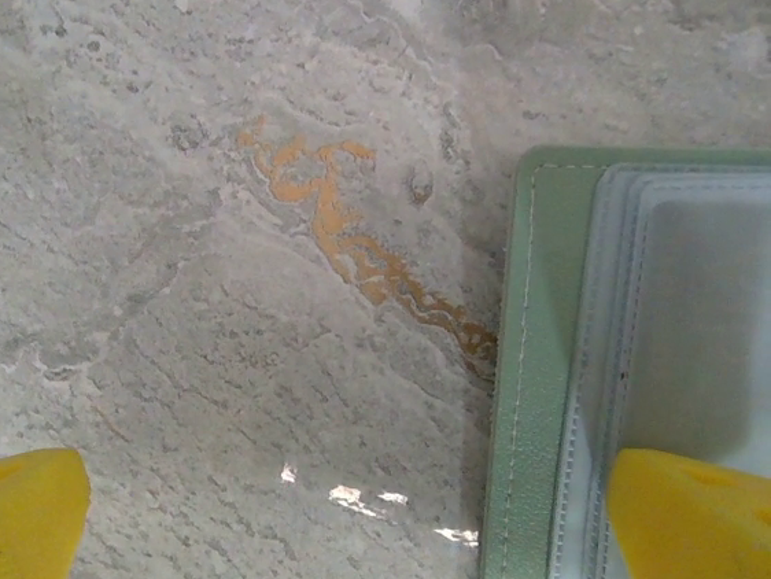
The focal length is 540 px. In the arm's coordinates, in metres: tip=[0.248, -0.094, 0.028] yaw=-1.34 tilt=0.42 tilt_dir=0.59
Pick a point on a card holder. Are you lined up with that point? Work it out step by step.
Card holder: at (671, 358)
Going straight down, the gripper lands at: (358, 447)
Offset right in the image: about 0.054 m
Offset up in the image: about 0.021 m
Image right, in the arm's axes = (cos(yaw), sin(yaw)) = (cos(-1.34), sin(-1.34)) = (0.229, -0.973)
Image up, in the arm's axes = (-sin(yaw), cos(yaw)) = (0.973, 0.229)
Move = offset right * image right + offset up * image up = 0.054 * (0.229, -0.973) + 0.021 * (0.973, 0.229) = (0.033, -0.048) m
New position = tip + move = (0.248, -0.094) + (0.033, -0.048) = (0.281, -0.142) m
Length of the move = sqrt(0.033^2 + (-0.048)^2) = 0.058 m
Lined up (within 0.02 m)? 0.058 >= 0.02, so no
